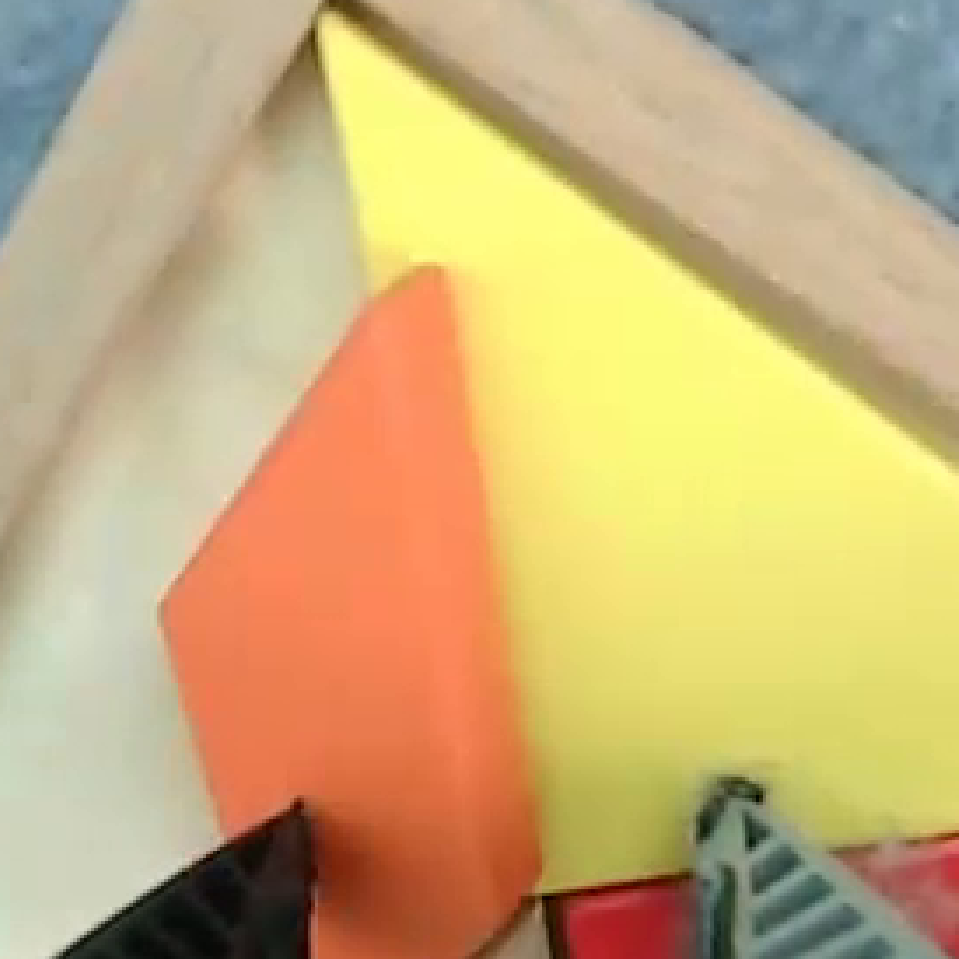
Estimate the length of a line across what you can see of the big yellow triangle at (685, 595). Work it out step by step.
Physical size ≈ 3.9 cm
Edge pixels: (536, 802), (840, 383)
Apparent size = sqrt((840 - 536)^2 + (802 - 383)^2) = 518 px
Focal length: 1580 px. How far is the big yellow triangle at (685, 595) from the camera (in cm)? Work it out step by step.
Distance = focal length * physical size / apparent size = 1580 * 3.9 / 518 = 11.9 cm
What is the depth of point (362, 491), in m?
0.106
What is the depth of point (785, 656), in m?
0.116
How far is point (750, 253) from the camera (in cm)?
10.0
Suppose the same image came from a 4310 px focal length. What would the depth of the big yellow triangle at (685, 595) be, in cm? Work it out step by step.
Distance = focal length * physical size / apparent size = 4310 * 3.9 / 518 = 32.4 cm
